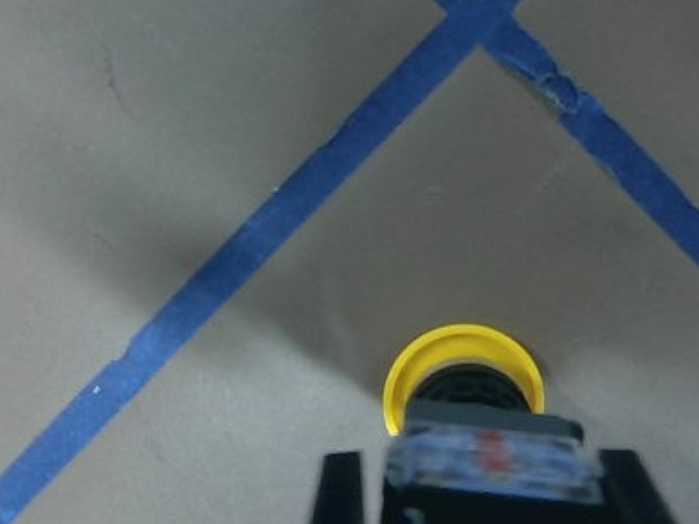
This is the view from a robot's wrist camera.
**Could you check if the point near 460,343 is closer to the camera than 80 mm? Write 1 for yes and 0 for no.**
0

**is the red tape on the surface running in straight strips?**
The strips are straight, but the tape is blue, not red.

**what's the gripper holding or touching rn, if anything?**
It's right over a round yellow-rimmed item with a dark center, but I can't tell from this view if it's actually touching or holding it.

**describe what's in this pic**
A wrist or gripper camera view looking down at a gray surface marked with strips of blue tape, with a round yellow-rimmed item near the bottom next to dark, blurry gripper parts.

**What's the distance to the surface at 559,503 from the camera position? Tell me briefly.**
The depth of the surface at 559,503 is 133 mm.

